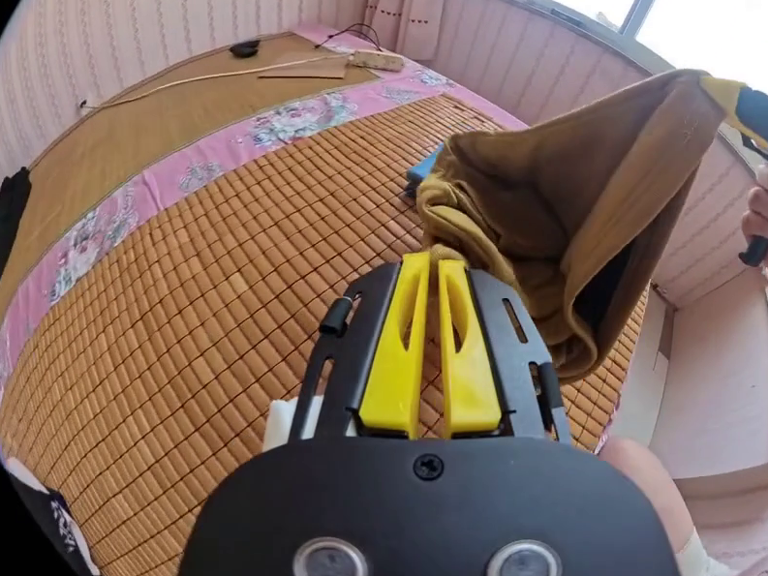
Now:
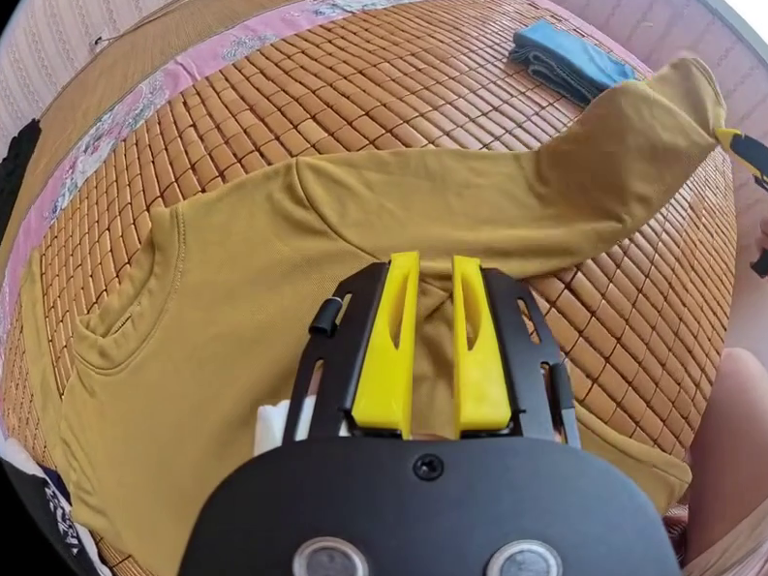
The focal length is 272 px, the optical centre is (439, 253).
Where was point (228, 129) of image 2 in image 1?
[182, 273]
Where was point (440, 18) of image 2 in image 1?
[356, 146]
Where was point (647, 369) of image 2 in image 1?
hidden
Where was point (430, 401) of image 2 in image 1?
hidden
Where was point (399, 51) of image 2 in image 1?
[310, 197]
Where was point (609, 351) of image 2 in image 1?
hidden
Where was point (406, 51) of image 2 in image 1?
[315, 196]
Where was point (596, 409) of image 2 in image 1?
hidden
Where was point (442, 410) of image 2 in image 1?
hidden
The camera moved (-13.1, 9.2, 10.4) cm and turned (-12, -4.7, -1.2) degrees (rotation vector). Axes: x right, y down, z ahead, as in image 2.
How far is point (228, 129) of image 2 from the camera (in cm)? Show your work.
Match in image 1: (182, 273)
Lens distortion: too large to triangulate
Depth ~ 22.9 cm
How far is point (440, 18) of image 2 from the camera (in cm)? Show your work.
Match in image 1: (356, 146)
Lens distortion: too large to triangulate
Depth ~ 39.7 cm
